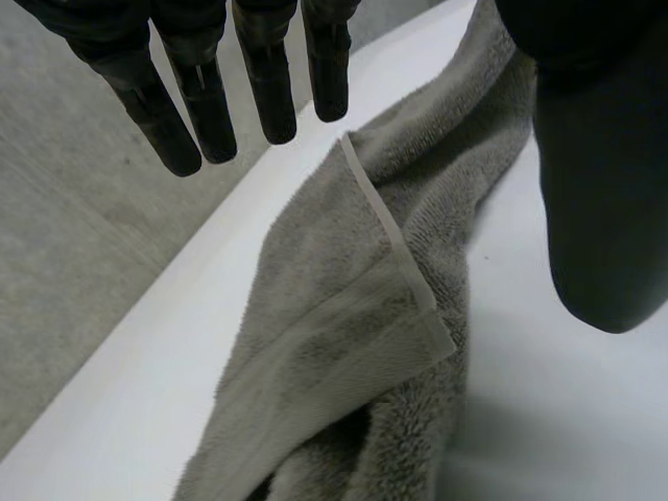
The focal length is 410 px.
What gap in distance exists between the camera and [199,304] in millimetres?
489

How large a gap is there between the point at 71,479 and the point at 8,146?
1.413ft

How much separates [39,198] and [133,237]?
13.2cm

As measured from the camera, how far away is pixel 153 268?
662mm

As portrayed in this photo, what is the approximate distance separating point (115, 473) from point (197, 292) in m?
0.216

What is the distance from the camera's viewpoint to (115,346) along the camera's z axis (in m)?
0.570

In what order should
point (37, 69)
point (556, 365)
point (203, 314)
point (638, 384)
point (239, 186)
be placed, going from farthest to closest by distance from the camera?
1. point (239, 186)
2. point (37, 69)
3. point (203, 314)
4. point (556, 365)
5. point (638, 384)

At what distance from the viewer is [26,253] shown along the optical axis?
55.2 centimetres

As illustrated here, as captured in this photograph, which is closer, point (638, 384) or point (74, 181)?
point (638, 384)

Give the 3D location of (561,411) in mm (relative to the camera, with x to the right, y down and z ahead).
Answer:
(92, 64, 165)

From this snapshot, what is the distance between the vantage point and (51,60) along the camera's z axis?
57.2 cm

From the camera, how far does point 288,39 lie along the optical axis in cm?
84.4

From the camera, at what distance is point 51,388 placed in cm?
56.8

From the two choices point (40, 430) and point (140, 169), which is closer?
point (40, 430)

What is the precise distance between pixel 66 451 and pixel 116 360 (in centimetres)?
11.6

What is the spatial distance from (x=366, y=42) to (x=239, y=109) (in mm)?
421

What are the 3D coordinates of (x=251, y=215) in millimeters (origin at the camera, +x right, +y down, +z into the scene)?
(-121, -56, 593)

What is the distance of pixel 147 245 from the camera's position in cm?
65.7

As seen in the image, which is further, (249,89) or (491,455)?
(249,89)

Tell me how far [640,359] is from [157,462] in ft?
1.101

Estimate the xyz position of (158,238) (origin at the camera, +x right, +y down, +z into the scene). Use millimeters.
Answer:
(-289, -25, 667)

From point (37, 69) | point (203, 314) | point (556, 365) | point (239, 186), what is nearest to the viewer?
point (556, 365)

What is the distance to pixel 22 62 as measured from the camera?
21.67 inches
